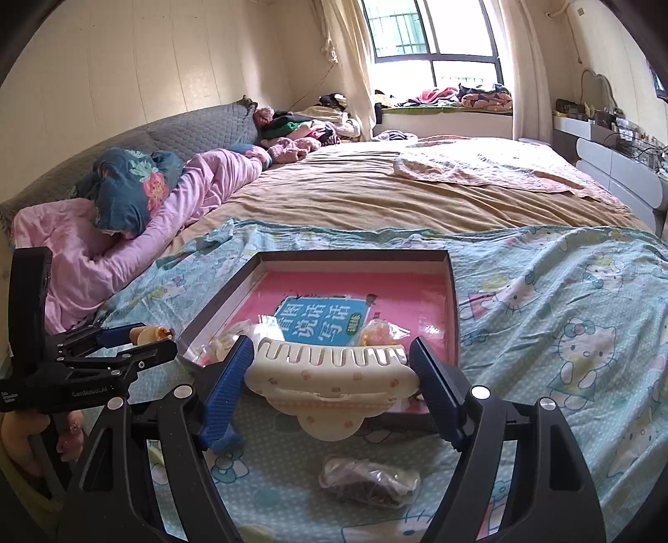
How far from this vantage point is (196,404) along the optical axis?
65 millimetres

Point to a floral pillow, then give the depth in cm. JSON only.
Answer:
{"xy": [130, 188], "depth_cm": 48.2}

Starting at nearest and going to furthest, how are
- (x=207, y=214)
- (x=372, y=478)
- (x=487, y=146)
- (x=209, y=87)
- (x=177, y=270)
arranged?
(x=372, y=478)
(x=177, y=270)
(x=207, y=214)
(x=487, y=146)
(x=209, y=87)

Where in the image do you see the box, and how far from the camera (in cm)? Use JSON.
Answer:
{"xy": [453, 301], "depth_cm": 25.0}

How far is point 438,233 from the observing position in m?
0.414

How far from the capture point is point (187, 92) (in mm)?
1403

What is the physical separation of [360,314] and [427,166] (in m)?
0.634

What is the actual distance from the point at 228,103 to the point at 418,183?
2.052 m

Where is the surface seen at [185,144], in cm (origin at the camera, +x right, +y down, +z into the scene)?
(-97.0, -86.9, 134.1)

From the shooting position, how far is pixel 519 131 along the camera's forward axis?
5.507 feet

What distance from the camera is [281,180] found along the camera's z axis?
1052mm

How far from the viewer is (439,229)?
0.437 metres

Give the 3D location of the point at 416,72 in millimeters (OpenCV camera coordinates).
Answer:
(1050, -2494, 2301)

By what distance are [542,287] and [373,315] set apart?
8.94 inches

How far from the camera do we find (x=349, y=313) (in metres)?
0.303

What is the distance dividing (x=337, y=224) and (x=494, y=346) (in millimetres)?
409

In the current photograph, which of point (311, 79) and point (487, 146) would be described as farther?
point (311, 79)

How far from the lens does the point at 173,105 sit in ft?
4.377

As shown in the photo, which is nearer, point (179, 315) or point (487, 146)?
point (179, 315)
